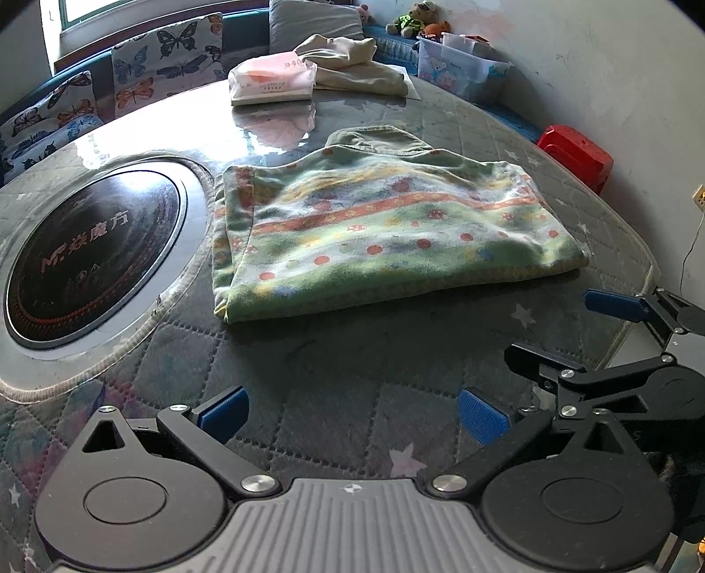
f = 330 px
(1) Is it the case that the point at (459, 428) lies farther from the camera than the point at (424, 78)?
(1) Yes
(2) No
Solution: 2
(2) What is the Euclidean distance between the point at (363, 337) and the point at (376, 224)?
(1) 139 mm
(2) 233 mm
(3) 83 mm
Solution: 3
(3) What is the depth value of the point at (610, 387)?
(1) 38 mm
(2) 117 mm
(3) 206 mm
(4) 67 mm
Solution: 2
(4) Check if the point at (373, 490) is closer to camera than the point at (363, 337).
(1) No
(2) Yes
Solution: 2
(5) Based on this photo, what's the distance between the point at (424, 78) and the point at (459, 428)?
(1) 1211 mm
(2) 1765 mm
Solution: 2
(6) Distance of the point at (376, 224) from the lens?
(1) 230 mm
(2) 29 mm
(3) 116 mm
(4) 58 mm
Solution: 1
